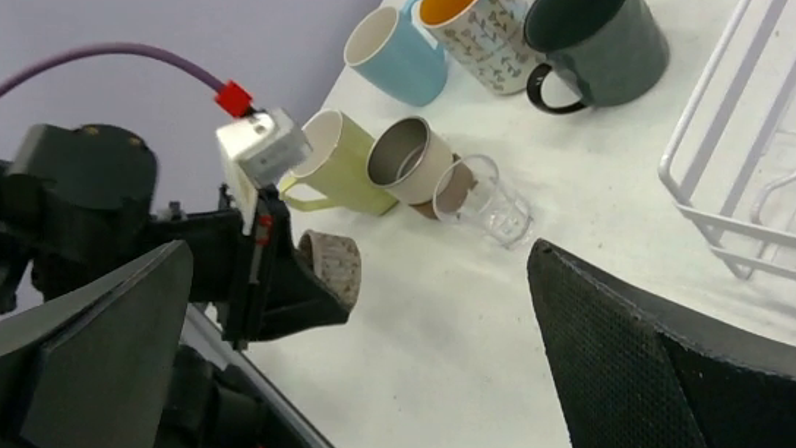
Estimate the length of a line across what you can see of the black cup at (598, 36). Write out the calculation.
True size ≈ 9.4 cm
Opposite edges: (534, 69), (649, 11)
Size in the image = √((649 - 534)² + (69 - 11)²) = 129 px
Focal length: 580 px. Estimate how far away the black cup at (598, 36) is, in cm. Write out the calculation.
Depth = focal length × true size / size in the image = 580 × 9.4 / 129 = 42.3 cm
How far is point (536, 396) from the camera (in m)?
0.409
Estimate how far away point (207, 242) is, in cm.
35.3
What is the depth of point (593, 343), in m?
0.107
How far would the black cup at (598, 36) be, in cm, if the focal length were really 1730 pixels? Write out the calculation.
Depth = focal length × true size / size in the image = 1730 × 9.4 / 129 = 126.1 cm
